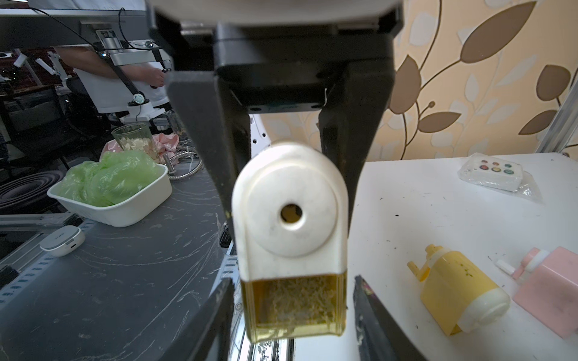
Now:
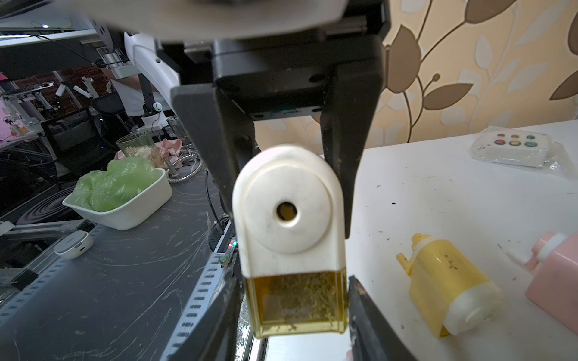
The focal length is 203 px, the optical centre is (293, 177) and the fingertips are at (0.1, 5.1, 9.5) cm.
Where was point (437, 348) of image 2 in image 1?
[446, 345]
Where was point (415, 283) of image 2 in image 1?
[428, 288]
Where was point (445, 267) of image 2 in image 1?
[462, 275]
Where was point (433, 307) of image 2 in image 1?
[447, 308]
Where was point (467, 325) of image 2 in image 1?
[479, 323]
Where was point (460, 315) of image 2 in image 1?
[476, 315]
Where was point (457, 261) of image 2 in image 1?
[471, 269]
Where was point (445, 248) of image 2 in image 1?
[460, 259]
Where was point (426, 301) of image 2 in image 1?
[438, 304]
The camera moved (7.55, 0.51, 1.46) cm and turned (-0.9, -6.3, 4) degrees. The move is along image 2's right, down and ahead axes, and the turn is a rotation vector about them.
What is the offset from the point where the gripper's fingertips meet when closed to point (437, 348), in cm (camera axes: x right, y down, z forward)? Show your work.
In image 1: (446, 345)
Lens distortion: small
With the camera's turn undone = (446, 345) rotated by (0.9, 6.3, -4) degrees = (495, 343)
Disparity in x = 495 - 437 = 58 px
Pixels from centre = 495 - 293 = 202 px
Depth = (focal length × move right - pixels from centre × move ahead) / disparity = (203 × 7.55 - 202 × 1.46) / 58 = (1532.65 - 294.92) / 58 = 1237.73 / 58 = 21.3 cm
Right of the camera ≈ 15.0 cm
Down from the camera ≈ 16.8 cm
From the fingertips = (right, down, depth) - fingertips = (15.0, 16.8, 21.3) - (0.1, 5.1, 9.5) = (14.9, 11.7, 11.8) cm
Would closing now pinch that exact spot? no
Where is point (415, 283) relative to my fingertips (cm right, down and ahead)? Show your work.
In image 1: (428, 288)
Lens distortion: small
With the camera's turn undone = (428, 288) rotated by (0.9, 6.3, -4) degrees = (470, 282)
Disparity in x = 470 - 415 = 55 px
Pixels from centre = 470 - 293 = 177 px
Depth = (focal length × move right - pixels from centre × move ahead) / disparity = (203 × 7.55 - 177 × 1.46) / 55 = (1532.65 - 258.42) / 55 = 1274.23 / 55 = 23.2 cm
Right of the camera ≈ 14.0 cm
Down from the camera ≈ 11.4 cm
From the fingertips = (right, down, depth) - fingertips = (14.0, 11.4, 23.2) - (0.1, 5.1, 9.5) = (13.9, 6.3, 13.7) cm
Would closing now pinch that exact spot? no
